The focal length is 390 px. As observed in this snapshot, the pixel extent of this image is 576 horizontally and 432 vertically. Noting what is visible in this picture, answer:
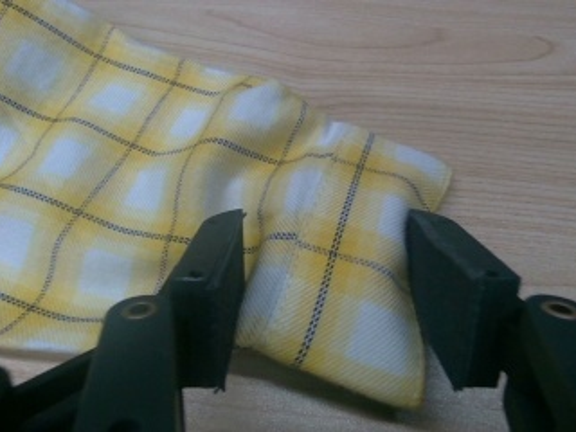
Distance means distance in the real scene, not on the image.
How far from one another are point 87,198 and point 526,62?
0.160 meters

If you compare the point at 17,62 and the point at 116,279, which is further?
the point at 17,62

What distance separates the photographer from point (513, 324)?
0.065 metres

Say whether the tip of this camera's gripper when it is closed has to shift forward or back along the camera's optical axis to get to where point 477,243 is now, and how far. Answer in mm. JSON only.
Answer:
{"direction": "back", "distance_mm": 35}

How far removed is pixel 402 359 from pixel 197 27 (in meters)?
0.144

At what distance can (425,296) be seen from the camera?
8.2cm

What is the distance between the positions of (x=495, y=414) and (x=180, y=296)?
8.0 centimetres

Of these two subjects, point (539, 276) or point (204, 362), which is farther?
point (539, 276)

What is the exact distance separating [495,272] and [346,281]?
0.038 m

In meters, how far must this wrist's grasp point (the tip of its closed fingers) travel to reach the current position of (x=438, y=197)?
0.037

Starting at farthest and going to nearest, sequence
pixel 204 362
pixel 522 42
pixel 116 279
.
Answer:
pixel 522 42 > pixel 116 279 > pixel 204 362

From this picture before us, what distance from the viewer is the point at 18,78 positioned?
0.447ft

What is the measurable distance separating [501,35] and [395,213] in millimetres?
104

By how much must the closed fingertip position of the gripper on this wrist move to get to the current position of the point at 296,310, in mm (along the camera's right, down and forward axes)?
(-8, 17, -17)

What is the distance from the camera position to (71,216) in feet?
0.365

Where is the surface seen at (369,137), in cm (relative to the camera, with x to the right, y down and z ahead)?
(2.5, -2.4, 11.9)

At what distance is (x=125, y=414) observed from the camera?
1.79 inches

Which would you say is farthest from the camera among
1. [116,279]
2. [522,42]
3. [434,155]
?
[522,42]

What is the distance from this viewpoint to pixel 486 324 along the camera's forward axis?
0.216 ft

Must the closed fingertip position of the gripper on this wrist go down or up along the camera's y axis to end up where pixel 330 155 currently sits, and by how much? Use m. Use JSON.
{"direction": "up", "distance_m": 0.024}

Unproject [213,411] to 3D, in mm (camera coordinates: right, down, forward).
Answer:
(-18, 47, 95)

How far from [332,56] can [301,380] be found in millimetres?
115

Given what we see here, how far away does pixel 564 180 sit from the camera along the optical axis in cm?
12.1

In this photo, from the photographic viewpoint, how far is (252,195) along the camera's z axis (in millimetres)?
112

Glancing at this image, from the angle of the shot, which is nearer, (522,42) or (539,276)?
(539,276)

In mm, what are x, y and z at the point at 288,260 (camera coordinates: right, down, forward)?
(0, 11, 99)

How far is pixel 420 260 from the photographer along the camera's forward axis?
0.277 feet
